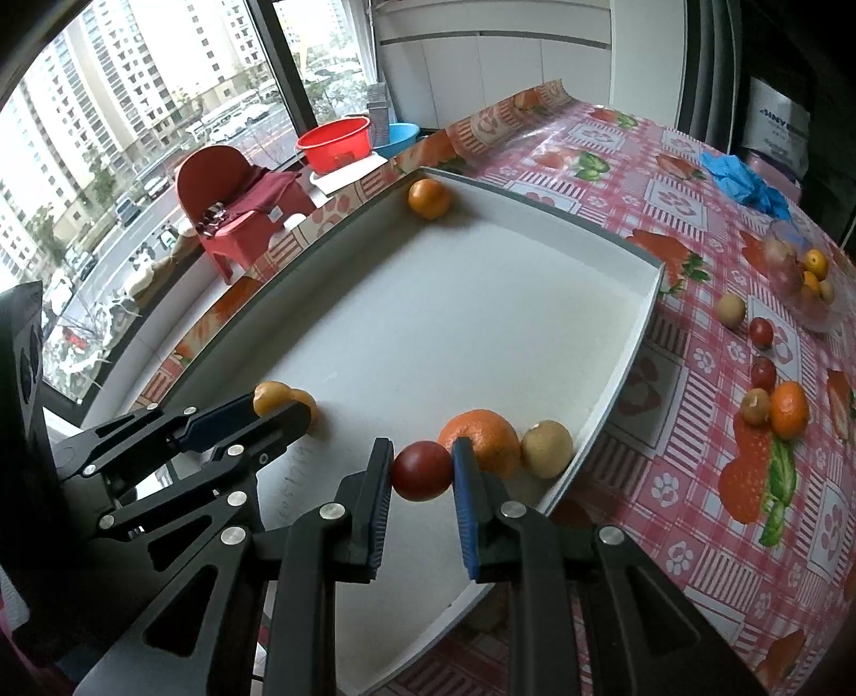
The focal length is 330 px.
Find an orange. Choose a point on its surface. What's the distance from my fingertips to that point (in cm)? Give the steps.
Where the fingertips would meet: pixel (422, 457), depth ≈ 12.9 cm
Orange: pixel (491, 433), depth ≈ 13.3 cm
Forward = object depth - fingertip depth = 13.3 - 12.9 = 0.4 cm
Right of the fingertips ≈ 2.9 cm
Down from the fingertips ≈ -0.8 cm
Straight-line distance = √(forward² + right² + down²) = √(0.4² + 2.9² + (-0.8)²) = 3.0 cm
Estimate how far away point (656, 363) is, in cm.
16.6
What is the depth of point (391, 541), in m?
0.145
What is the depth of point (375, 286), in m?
0.227
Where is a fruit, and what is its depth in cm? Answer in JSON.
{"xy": [423, 469], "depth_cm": 10.8}
